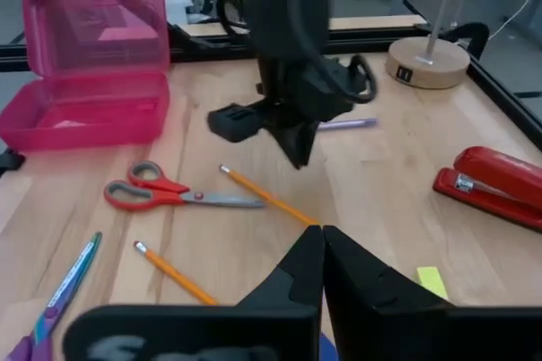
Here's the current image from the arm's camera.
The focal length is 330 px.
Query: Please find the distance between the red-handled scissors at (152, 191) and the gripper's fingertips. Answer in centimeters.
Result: 32.3 cm.
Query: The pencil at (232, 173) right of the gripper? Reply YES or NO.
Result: NO.
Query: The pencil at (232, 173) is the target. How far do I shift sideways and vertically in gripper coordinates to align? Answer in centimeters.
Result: Left 8.1 cm; down 7.9 cm.
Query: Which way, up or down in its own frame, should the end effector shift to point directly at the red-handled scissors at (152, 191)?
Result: Down.
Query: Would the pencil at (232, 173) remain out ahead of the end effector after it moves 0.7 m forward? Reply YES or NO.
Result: NO.
